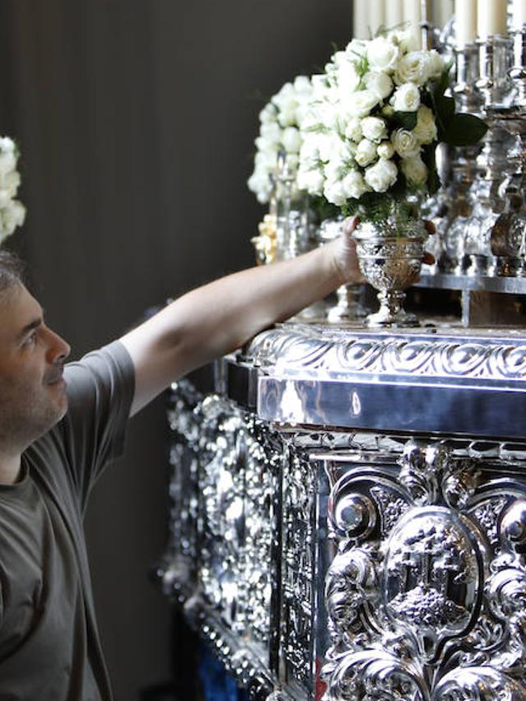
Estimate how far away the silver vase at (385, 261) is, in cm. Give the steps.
Endpoints: (389, 198), (408, 326)
Real size ≈ 22.4 cm
Size in pixels = √((408 − 389)² + (326 − 198)²) = 129 px
Focal length ≈ 1390 px
Distance = focal length × real size / size in pixels = 1390 × 22.4 / 129 = 241.4 cm
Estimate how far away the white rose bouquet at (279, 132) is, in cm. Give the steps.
Endpoints: (289, 81), (266, 204)
Real size ≈ 29.3 cm
Size in pixels = √((289 − 266)² + (204 − 81)²) = 125 px
Distance = focal length × real size / size in pixels = 1390 × 29.3 / 125 = 325.8 cm
